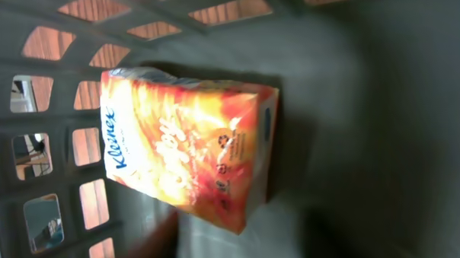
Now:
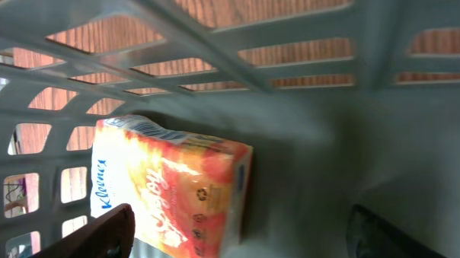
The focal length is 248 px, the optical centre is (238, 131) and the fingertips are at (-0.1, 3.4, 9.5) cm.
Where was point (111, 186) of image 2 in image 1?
[124, 143]
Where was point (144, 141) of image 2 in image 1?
[153, 88]
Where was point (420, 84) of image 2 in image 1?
out of view
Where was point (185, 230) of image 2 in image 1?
[208, 184]
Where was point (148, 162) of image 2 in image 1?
[159, 111]
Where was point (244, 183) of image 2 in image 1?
[270, 132]
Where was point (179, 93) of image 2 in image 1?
[189, 31]
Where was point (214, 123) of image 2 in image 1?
[231, 67]
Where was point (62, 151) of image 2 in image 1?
[69, 109]
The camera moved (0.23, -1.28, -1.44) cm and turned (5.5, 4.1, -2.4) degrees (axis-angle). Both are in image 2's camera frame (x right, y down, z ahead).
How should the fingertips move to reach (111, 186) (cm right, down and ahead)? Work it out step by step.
In image 1: (124, 143)
Lens distortion: small
Corrected for the turn = (124, 143) rotated by (-5.5, -4.1, 2.4) degrees = (100, 163)
Parallax in y = 163 - 186 = -23 px
Pixels from centre = 163 - 131 = 32 px
Depth = (focal length · move down - pixels from centre · move ahead) / parallax = (248 · (-1.28) - 32 · (-1.44)) / (-23) = (-317.44 - (-46.08)) / (-23) = -271.36 / (-23) = 11.8 cm
Right of the camera = (x - centre x) · depth / focal length = (111 - 238) · 11.8 / 248 = -6.0 cm
Down from the camera = (y - centre y) · depth / focal length = (186 - 131) · 11.8 / 248 = 2.6 cm
Offset = (right, down, depth) - fingertips = (-6.0, 2.6, 11.8) - (-0.1, 3.4, 9.5) = (-5.9, -0.8, 2.3) cm
Between the fingers? no
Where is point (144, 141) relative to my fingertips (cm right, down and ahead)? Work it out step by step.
In image 1: (153, 88)
Lens distortion: small
Corrected for the turn = (153, 88) rotated by (-5.5, -4.1, 2.4) degrees = (135, 107)
Parallax in y = 107 - 141 = -34 px
Pixels from centre = 107 - 131 = -24 px
Depth = (focal length · move down - pixels from centre · move ahead) / parallax = (248 · (-1.28) - (-24) · (-1.44)) / (-34) = (-317.44 - 34.56) / (-34) = -352 / (-34) = 10.4 cm
Right of the camera = (x - centre x) · depth / focal length = (144 - 238) · 10.4 / 248 = -3.9 cm
Down from the camera = (y - centre y) · depth / focal length = (141 - 131) · 10.4 / 248 = 0.4 cm
Offset = (right, down, depth) - fingertips = (-3.9, 0.4, 10.4) - (-0.1, 3.4, 9.5) = (-3.8, -3.0, 0.9) cm
Between the fingers? no
